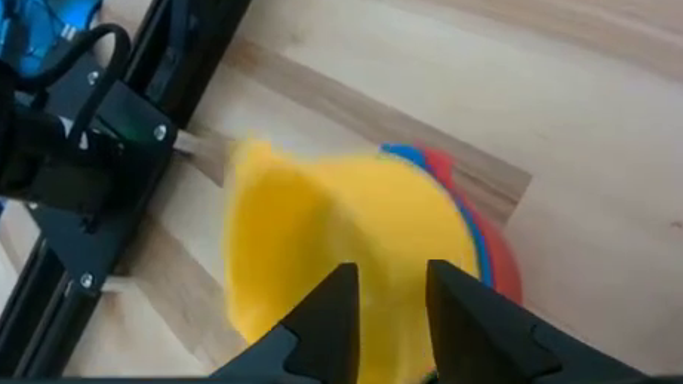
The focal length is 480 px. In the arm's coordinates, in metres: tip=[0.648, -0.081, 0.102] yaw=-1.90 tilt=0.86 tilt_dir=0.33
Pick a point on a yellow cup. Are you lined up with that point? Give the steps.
Yellow cup: pixel (363, 217)
Going straight down, the gripper lands at: (416, 288)
Gap right in the image ≈ -0.013 m
Gap up in the image ≈ 0.019 m
Image right, in the arm's axes = (cos(yaw), sin(yaw)) = (cos(-1.90), sin(-1.90)) = (-0.323, -0.946)
Image up, in the arm's axes = (-sin(yaw), cos(yaw)) = (0.946, -0.323)
Move = gap right × image right + gap up × image up = -0.013 × (-0.323, -0.946) + 0.019 × (0.946, -0.323) = (0.022, 0.006) m
Target = tip + move = (0.648, -0.081) + (0.022, 0.006) = (0.670, -0.075) m
Length of the move = √(0.022² + 0.006²) = 0.023 m
Lined up (within 0.02 m)? 0.023 ≥ 0.02, so no
